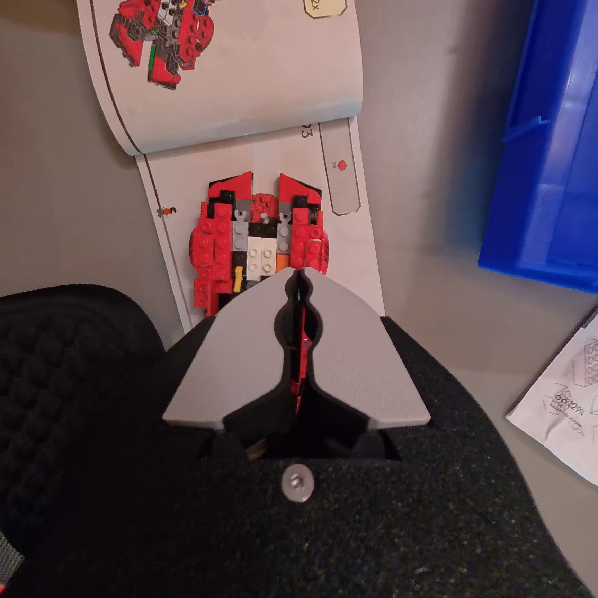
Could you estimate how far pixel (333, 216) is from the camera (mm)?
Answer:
Estimated at 164 mm.
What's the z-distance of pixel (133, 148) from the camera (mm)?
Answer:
Looks like 146 mm.
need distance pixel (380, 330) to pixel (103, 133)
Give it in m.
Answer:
That's roughly 0.184 m.
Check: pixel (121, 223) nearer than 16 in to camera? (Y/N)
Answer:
Y
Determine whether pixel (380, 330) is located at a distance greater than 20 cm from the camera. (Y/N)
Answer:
N
